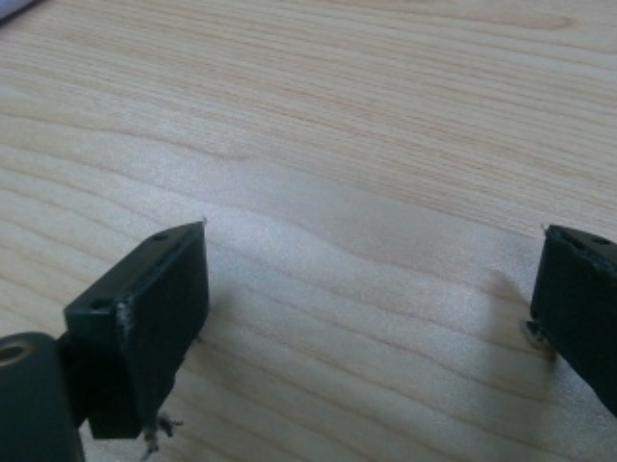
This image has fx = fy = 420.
distance camera pixel 548,432
Spell it out.
Three inches.
distance camera pixel 590,424
Spell it out.
Three inches.
distance camera pixel 299,212
Spell it out.
Five inches.
